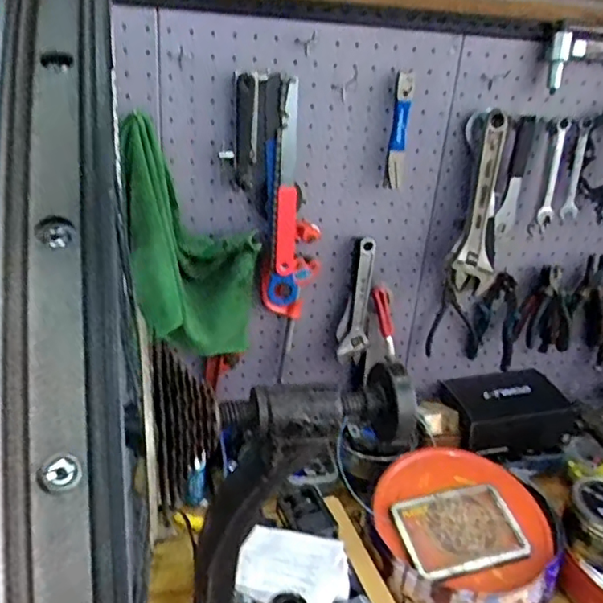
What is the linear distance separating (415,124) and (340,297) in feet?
1.032

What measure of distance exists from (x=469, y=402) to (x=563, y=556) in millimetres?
319

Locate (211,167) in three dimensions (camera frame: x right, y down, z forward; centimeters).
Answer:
(-13.8, -20.4, 89.4)

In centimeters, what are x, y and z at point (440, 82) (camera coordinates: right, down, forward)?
(21.1, -33.4, 89.4)

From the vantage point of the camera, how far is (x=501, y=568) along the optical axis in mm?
868

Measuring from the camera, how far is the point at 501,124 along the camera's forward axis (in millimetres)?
884

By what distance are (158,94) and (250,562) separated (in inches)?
25.91

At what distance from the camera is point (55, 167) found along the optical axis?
2.775ft

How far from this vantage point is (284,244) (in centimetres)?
91.4

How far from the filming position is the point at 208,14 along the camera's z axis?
80.9 cm

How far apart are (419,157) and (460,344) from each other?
387mm

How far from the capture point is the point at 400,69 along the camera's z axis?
86.7 centimetres

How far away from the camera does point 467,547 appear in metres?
0.883

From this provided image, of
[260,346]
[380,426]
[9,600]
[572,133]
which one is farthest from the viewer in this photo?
[260,346]

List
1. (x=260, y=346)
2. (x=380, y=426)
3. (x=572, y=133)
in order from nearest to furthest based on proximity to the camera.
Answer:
1. (x=380, y=426)
2. (x=572, y=133)
3. (x=260, y=346)

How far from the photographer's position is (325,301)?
1.034 metres

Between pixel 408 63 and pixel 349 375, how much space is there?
1.778 ft

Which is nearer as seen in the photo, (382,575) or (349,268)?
(382,575)

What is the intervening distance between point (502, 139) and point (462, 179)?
9.2 centimetres

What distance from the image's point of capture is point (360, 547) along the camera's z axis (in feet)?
2.839

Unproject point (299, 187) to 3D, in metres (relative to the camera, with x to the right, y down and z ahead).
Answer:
(-0.003, -0.181, 0.933)

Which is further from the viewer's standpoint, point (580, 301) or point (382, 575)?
point (580, 301)
